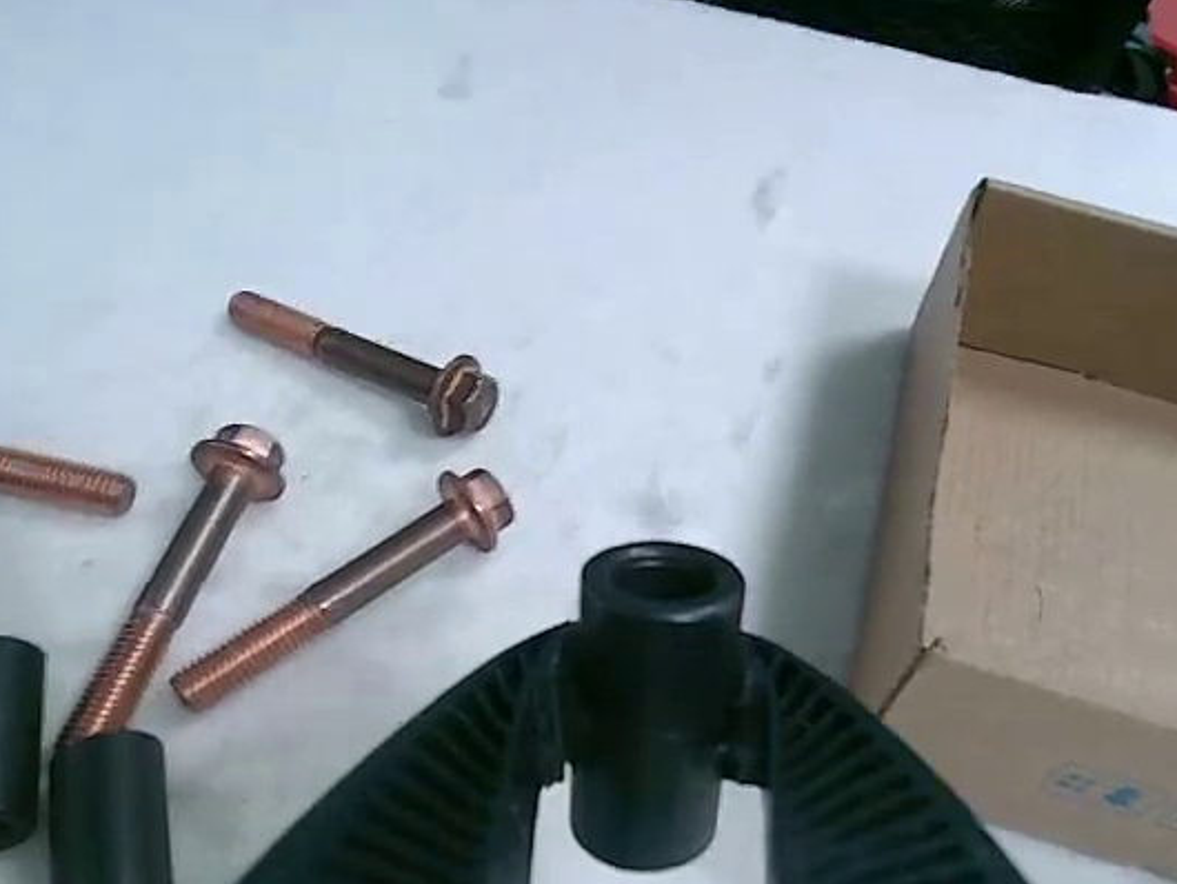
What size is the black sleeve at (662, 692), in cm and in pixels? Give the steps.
Real span ≈ 4.1 cm
Edges: (662, 543), (662, 869)
Apparent span = 869 - 543 = 326 px
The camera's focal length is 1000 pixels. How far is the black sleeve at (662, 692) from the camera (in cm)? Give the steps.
Depth = focal length × real span / apparent span = 1000 × 4.1 / 326 = 12.6 cm
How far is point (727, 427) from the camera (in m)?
0.249
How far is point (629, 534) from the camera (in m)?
0.225
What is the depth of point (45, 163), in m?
0.278
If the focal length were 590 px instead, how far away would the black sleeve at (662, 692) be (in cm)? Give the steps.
Depth = focal length × real span / apparent span = 590 × 4.1 / 326 = 7.4 cm
